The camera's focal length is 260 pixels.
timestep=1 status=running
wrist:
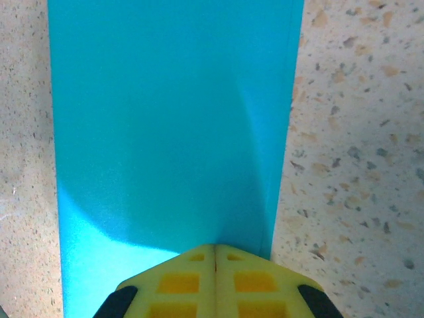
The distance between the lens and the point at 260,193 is 8.2 cm.
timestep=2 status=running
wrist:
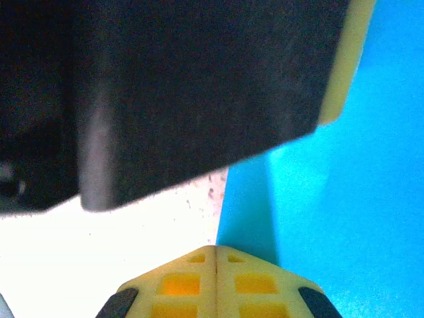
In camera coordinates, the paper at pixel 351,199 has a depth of 6.8 cm.
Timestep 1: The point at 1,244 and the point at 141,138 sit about 25.5 cm from each other.
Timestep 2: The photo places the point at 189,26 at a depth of 2.6 cm.
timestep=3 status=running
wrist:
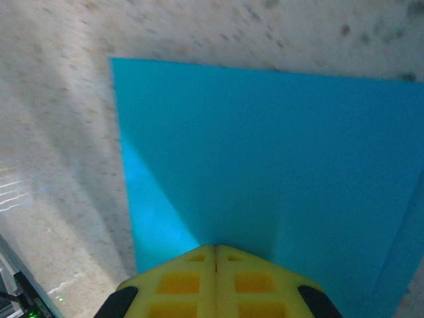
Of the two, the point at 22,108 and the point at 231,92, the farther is the point at 22,108.
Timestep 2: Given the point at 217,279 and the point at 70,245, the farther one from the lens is the point at 70,245.
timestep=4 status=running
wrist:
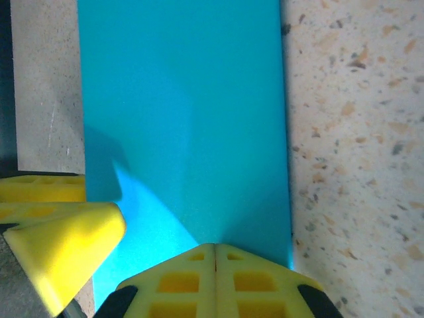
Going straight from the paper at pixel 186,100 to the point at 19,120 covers 50.1 cm.
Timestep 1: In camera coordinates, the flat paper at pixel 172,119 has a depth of 9.5 cm.
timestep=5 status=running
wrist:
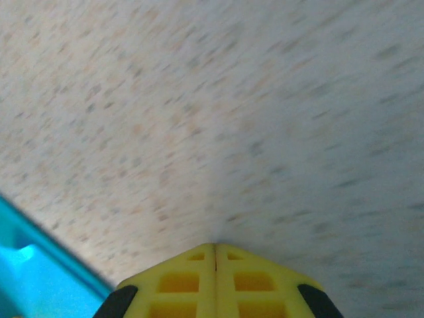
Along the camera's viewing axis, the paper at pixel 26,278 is 15.6 cm out.
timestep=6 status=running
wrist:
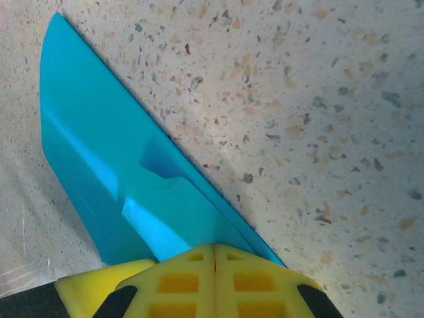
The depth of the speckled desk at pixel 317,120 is 6.5 cm.
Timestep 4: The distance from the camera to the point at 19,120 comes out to 46.2 cm.
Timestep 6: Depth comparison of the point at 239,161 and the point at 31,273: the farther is the point at 31,273.
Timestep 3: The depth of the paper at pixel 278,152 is 6.9 cm.
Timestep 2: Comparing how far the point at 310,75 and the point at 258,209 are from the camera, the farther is the point at 258,209.
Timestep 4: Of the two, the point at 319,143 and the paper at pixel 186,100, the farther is the paper at pixel 186,100.
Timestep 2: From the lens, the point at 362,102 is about 6.4 cm away.
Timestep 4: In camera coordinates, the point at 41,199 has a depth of 12.4 cm.
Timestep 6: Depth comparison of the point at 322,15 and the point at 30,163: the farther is the point at 30,163.
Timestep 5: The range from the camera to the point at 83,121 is 12.3 cm.
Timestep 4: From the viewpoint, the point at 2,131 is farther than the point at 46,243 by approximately 43.7 cm.
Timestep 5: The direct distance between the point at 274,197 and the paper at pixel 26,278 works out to 16.3 cm.
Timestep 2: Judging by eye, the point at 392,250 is 6.4 cm from the camera.
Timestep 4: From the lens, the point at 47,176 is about 14.0 cm away.
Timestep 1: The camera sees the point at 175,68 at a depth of 9.1 cm.
